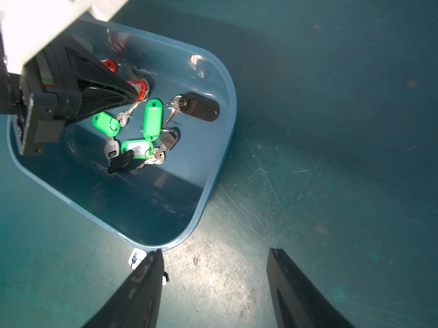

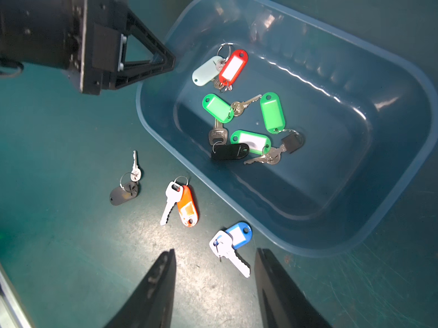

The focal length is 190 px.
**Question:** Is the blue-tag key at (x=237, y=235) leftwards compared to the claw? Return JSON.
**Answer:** {"answer": false}

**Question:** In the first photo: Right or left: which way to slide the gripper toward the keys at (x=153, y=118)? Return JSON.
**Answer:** {"answer": "left"}

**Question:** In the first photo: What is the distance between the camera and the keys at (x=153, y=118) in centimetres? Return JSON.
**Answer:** {"answer_cm": 22.5}

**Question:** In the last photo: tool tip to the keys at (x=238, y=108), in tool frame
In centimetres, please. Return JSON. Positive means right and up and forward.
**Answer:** {"right_cm": 3.0, "up_cm": 3.7, "forward_cm": 18.0}

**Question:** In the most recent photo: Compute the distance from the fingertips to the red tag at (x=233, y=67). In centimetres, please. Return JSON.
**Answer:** {"answer_cm": 22.5}

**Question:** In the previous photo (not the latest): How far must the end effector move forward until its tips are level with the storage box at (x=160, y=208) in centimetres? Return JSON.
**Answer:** {"answer_cm": 11.1}

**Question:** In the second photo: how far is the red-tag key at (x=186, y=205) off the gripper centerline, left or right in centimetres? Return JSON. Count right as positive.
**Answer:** {"right_cm": -3.6}

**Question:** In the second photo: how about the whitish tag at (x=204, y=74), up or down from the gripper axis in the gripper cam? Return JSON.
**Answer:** {"answer": "up"}

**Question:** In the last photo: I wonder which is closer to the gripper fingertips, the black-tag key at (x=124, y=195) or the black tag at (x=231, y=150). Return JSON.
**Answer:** {"answer": "black tag"}

